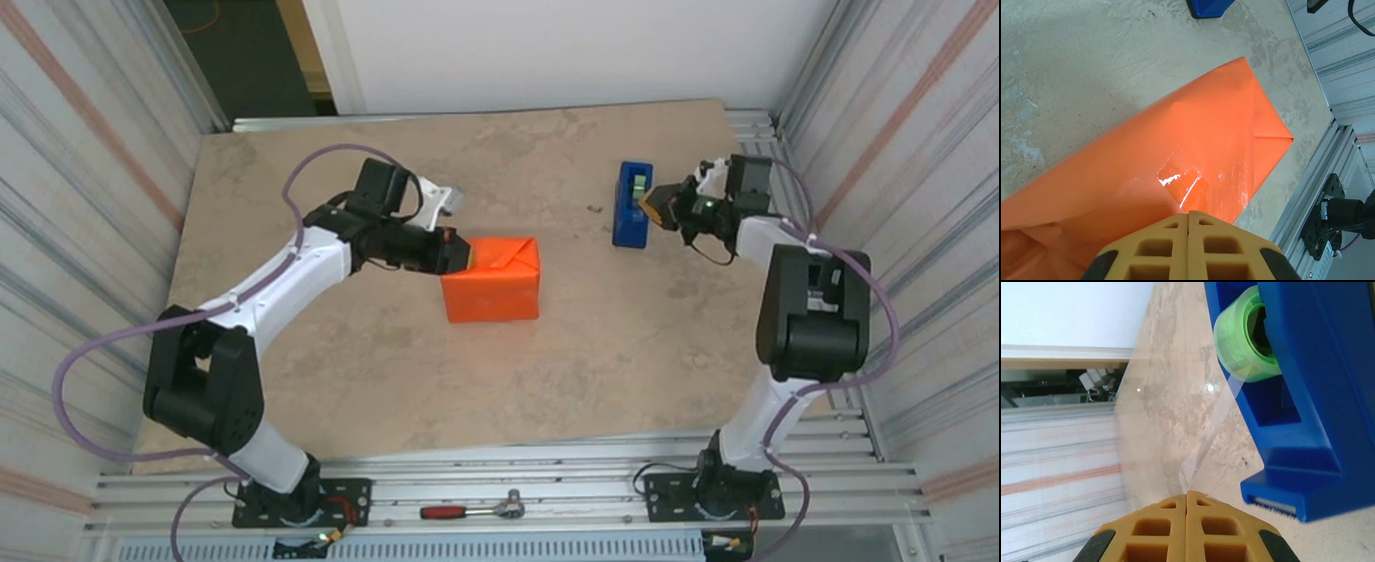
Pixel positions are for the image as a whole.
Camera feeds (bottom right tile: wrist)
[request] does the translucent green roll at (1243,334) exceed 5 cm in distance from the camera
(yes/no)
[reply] Yes
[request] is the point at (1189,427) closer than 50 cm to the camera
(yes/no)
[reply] Yes
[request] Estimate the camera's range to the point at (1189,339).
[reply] 30.2 cm
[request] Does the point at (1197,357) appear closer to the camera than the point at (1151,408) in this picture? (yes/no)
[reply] Yes
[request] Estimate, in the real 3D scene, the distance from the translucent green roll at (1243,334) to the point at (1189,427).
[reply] 23.5 cm
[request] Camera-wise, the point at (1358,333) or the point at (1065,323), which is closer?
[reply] The point at (1358,333)
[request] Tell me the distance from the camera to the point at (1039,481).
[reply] 78.4 cm
